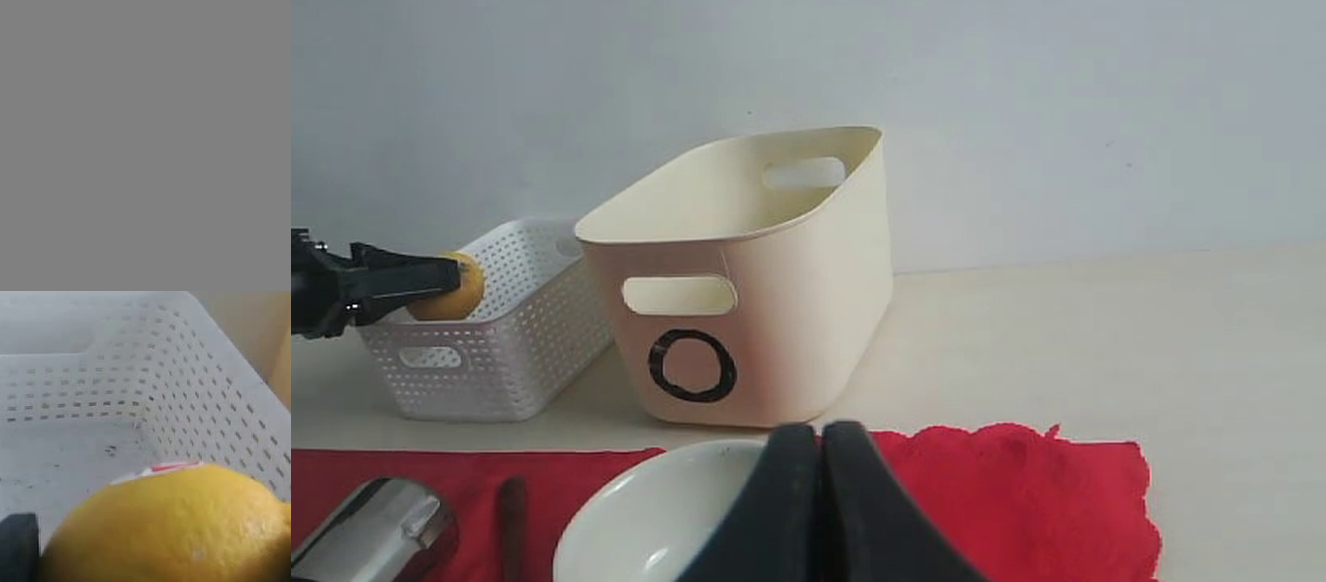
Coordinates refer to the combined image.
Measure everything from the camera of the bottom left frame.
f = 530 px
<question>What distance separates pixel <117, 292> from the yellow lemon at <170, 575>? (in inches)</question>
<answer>Approximately 7.6 in.</answer>
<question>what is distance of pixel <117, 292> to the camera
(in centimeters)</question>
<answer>Depth: 26.1 cm.</answer>
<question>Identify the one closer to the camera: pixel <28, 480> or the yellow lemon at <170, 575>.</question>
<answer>The yellow lemon at <170, 575> is in front.</answer>
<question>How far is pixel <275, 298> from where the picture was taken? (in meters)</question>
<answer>Estimated at 0.327 m.</answer>
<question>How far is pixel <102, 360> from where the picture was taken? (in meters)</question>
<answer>About 0.283 m from the camera.</answer>
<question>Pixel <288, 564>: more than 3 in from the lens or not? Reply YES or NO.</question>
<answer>YES</answer>
